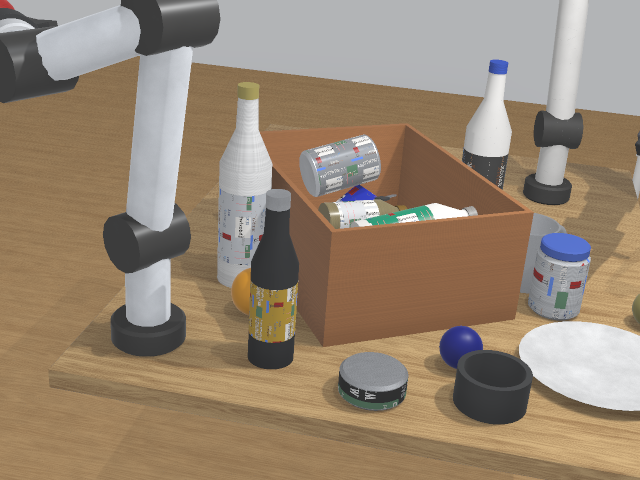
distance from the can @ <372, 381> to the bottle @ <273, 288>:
0.16m
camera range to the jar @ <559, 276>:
1.31m
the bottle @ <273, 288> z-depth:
1.12m
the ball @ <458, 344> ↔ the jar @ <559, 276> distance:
0.23m
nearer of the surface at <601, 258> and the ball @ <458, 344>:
the ball @ <458, 344>
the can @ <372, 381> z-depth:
1.10m
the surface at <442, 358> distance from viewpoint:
1.20m
